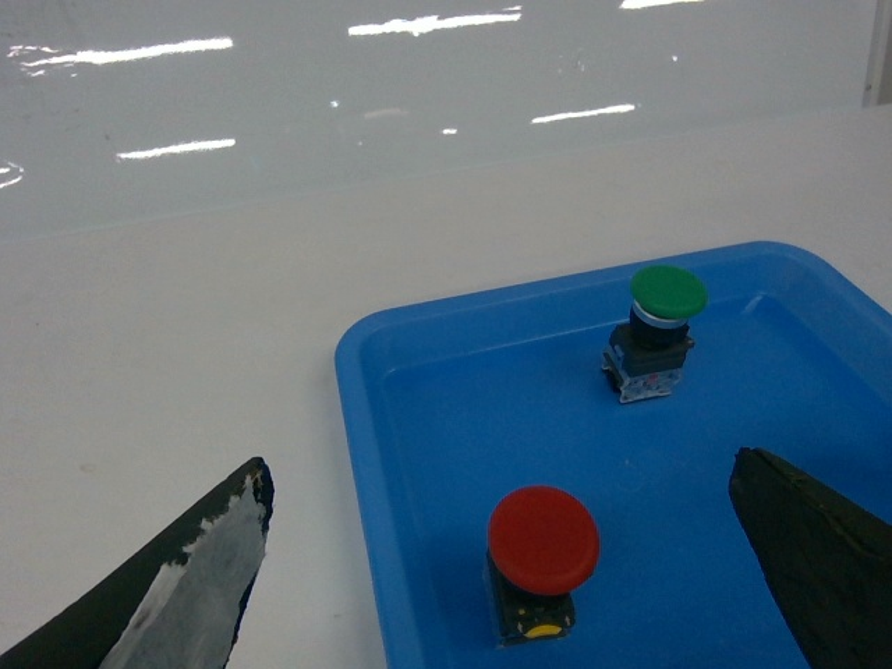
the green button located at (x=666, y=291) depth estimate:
280 millimetres
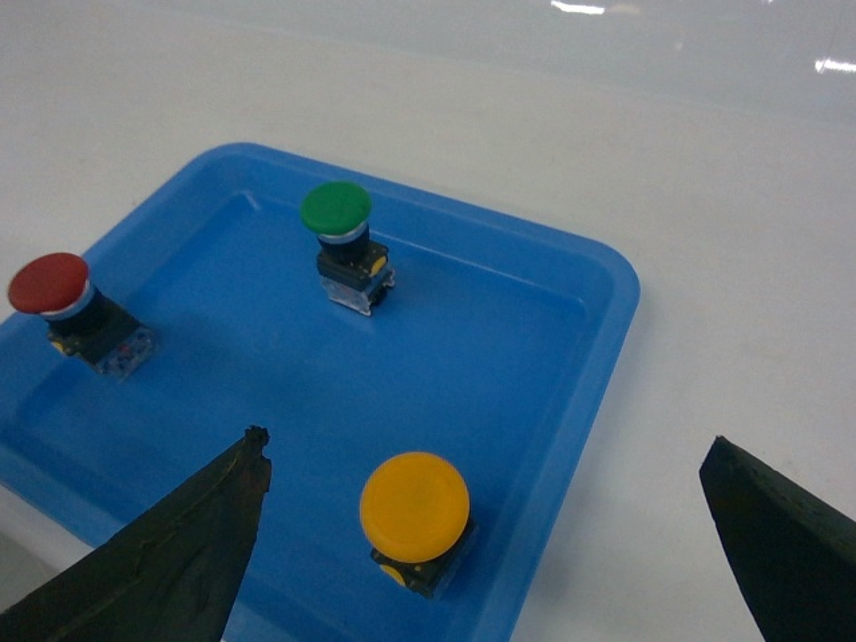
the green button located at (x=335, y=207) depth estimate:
282 millimetres
